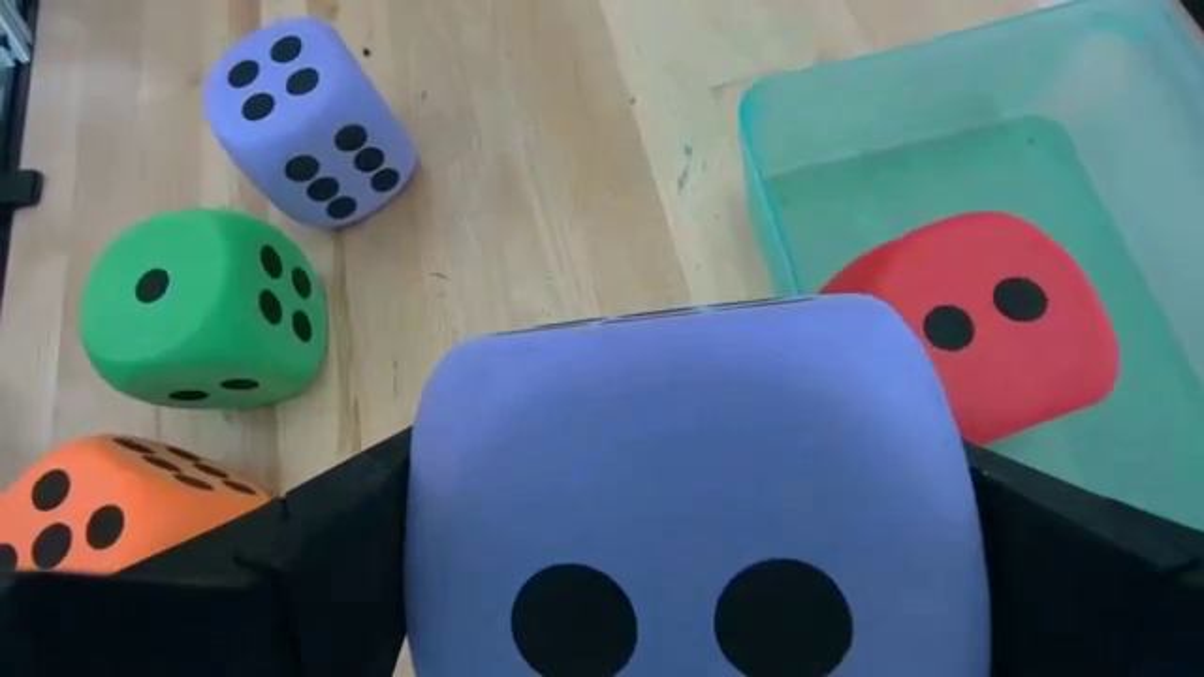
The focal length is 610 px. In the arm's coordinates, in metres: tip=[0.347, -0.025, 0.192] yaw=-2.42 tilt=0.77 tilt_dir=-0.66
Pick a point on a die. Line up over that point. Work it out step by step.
Die: at (693, 489)
Spot straight below the gripper: (662, 446)
Gap right in the picture ≈ 0.006 m
Gap up in the picture ≈ -0.012 m
Picture right, in the arm's axes = (cos(yaw), sin(yaw)) = (cos(-2.42), sin(-2.42)) = (-0.751, -0.661)
Picture up, in the arm's axes = (-sin(yaw), cos(yaw)) = (0.661, -0.751)
Move = gap right × picture right + gap up × picture up = 0.006 × (-0.751, -0.661) + (-0.012) × (0.661, -0.751) = (-0.012, 0.005) m
Target = tip + move = (0.347, -0.025) + (-0.012, 0.005) = (0.335, -0.020) m
Distance to move = √((-0.012)² + 0.005²) = 0.013 m
Lined up already (within 0.02 m)? 0.013 < 0.02, so yes
